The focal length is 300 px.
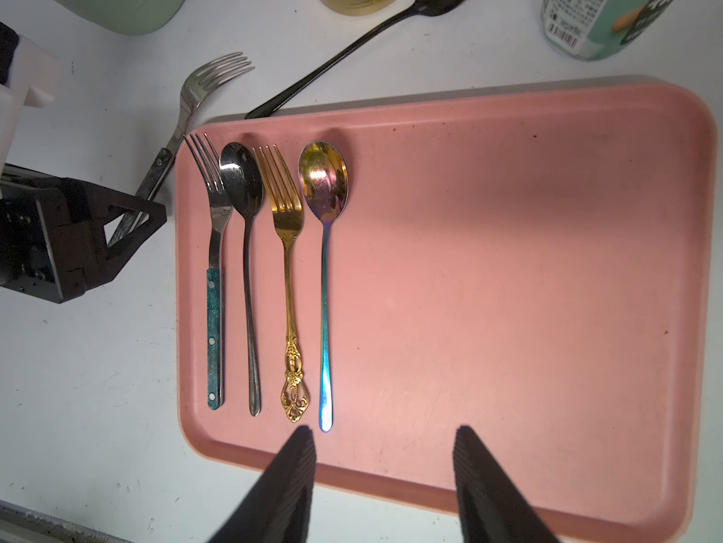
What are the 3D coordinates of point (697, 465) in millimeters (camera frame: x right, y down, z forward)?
(211, 114, 177)

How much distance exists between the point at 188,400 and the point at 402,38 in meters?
0.336

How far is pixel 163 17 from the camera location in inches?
11.05

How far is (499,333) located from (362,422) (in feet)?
0.410

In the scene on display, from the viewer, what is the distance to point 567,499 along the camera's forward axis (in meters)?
0.200

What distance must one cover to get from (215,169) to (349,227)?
131mm

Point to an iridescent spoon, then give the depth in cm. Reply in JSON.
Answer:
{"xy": [324, 282], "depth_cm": 24.5}

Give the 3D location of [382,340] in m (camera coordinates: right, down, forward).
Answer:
(0.017, 0.050, 0.236)

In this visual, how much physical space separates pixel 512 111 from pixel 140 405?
16.07 inches

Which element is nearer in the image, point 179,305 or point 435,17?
point 435,17

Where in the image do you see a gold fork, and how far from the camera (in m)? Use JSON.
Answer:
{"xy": [287, 262], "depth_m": 0.254}

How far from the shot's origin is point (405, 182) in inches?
8.85

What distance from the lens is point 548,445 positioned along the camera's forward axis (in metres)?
0.202

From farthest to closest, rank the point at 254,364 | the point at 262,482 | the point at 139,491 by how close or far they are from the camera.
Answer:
the point at 139,491, the point at 254,364, the point at 262,482

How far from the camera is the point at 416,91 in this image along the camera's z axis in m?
0.221

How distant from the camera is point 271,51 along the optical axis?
256 millimetres

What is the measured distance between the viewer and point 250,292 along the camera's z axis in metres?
0.266

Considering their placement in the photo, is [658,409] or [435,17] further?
[435,17]

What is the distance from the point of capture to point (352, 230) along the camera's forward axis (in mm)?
239

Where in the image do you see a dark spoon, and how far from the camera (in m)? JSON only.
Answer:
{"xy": [248, 262], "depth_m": 0.266}

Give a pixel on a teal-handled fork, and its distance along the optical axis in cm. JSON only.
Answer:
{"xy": [215, 282], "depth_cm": 27.1}

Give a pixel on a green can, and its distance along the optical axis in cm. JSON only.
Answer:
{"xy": [605, 28], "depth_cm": 15.6}
